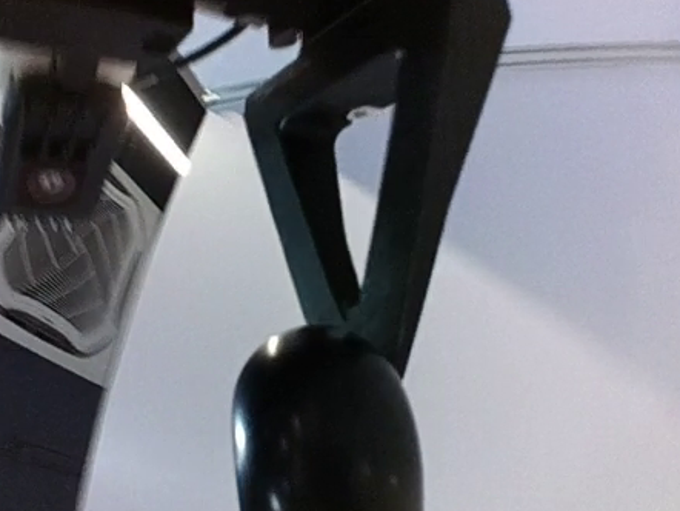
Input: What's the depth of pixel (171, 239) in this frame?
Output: About 0.862 meters.
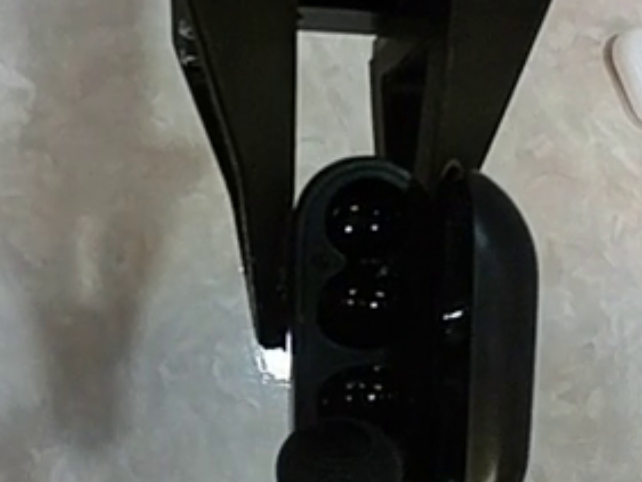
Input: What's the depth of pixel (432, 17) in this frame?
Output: About 0.139 meters.
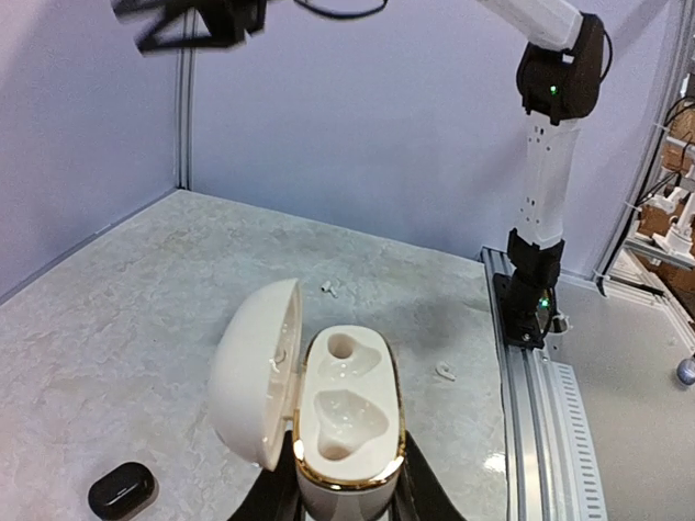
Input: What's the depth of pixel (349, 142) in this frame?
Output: About 0.744 meters.
